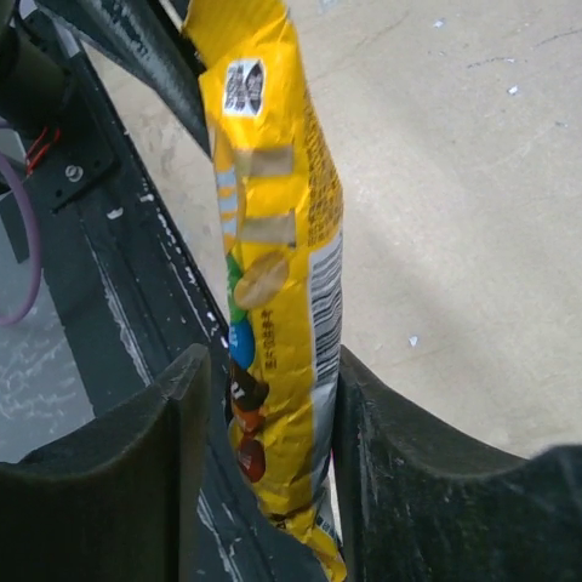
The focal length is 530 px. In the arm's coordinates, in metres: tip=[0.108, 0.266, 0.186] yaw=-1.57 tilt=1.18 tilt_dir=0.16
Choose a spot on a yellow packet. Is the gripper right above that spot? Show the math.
Yellow packet: pixel (279, 188)
Where the gripper would land: (380, 396)
Offset right in the image ≈ 0.028 m, ignoring height (the point only appears left of the landing spot because of the viewpoint)
Offset up in the image ≈ 0.016 m
Image right, in the arm's axes = (cos(yaw), sin(yaw)) = (cos(-1.57), sin(-1.57)) = (0.001, -1.000)
Image up, in the arm's axes = (-sin(yaw), cos(yaw)) = (1.000, 0.001)
Move = offset right × image right + offset up × image up = 0.028 × (0.001, -1.000) + 0.016 × (1.000, 0.001) = (0.016, -0.028) m
Goal = tip + move = (0.108, 0.266) + (0.016, -0.028) = (0.124, 0.238) m
Distance to move = √(0.016² + (-0.028)²) = 0.032 m
Lined up (within 0.02 m)? 0.032 ≥ 0.02, so no
